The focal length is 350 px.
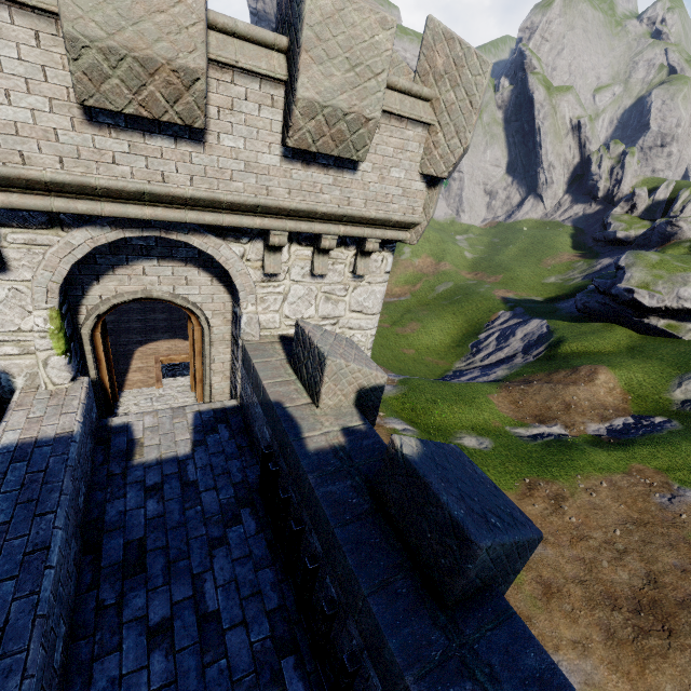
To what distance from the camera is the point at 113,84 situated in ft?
12.9

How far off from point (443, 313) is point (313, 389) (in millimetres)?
51127

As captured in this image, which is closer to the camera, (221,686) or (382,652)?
(382,652)

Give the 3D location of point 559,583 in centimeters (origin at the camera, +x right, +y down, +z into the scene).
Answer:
(982, 1091, 1584)

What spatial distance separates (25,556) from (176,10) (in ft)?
19.8

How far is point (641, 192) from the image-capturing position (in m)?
60.5

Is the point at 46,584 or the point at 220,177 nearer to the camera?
the point at 46,584

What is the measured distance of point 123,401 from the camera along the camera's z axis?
7.97 meters

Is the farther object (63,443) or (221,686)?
(63,443)

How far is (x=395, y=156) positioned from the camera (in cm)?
625

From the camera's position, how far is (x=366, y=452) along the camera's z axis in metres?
4.84

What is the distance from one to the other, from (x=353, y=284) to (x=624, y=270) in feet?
132

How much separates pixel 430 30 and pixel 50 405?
867 centimetres

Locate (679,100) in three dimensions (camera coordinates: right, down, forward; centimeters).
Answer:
(7653, -5601, 7912)

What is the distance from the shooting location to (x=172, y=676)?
148 inches

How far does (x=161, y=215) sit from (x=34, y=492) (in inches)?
156

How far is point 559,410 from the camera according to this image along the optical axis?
91.9 ft

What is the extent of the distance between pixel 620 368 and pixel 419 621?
35.6m

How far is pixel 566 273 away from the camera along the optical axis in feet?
195

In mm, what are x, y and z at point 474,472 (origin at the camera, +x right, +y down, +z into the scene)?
(1511, 1486, 4047)

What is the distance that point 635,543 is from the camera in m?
17.0

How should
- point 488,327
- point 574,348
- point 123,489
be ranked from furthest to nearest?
point 488,327, point 574,348, point 123,489

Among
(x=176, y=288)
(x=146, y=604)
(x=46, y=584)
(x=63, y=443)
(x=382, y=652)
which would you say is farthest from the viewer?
(x=176, y=288)
